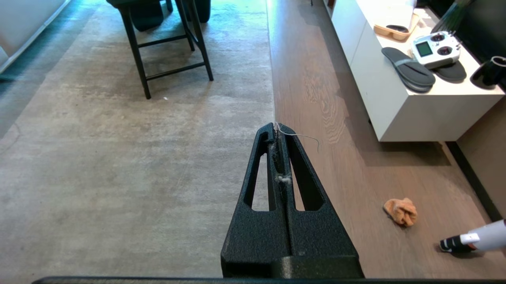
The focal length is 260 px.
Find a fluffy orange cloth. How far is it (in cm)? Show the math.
Position in the image: (399, 208)
Opposite edges: (393, 219), (412, 202)
Span in pixels = √((412 - 393)² + (219 - 202)²) = 25 px
Physical span ≈ 10.6 cm
Distance from the camera = focal length × physical span / span in pixels = 260 × 10.6 / 25 = 110.2 cm
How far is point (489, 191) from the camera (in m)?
1.104
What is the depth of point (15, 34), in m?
1.580
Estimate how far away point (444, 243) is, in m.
0.979
